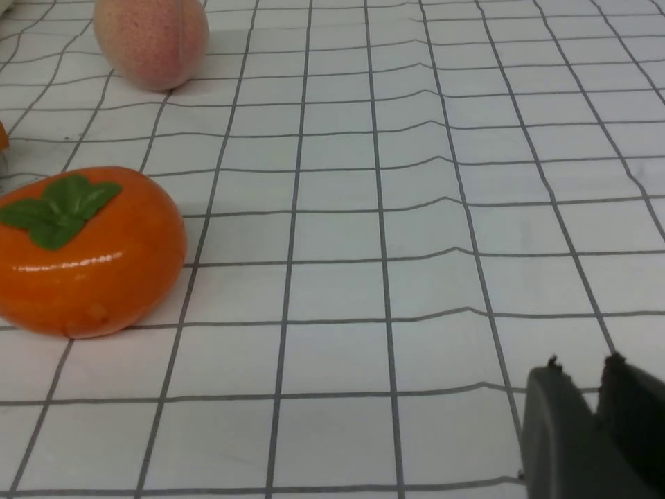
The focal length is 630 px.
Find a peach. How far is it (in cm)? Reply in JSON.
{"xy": [152, 32], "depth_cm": 39.6}
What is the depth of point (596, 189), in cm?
33.8
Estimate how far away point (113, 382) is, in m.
0.264
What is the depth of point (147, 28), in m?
0.395
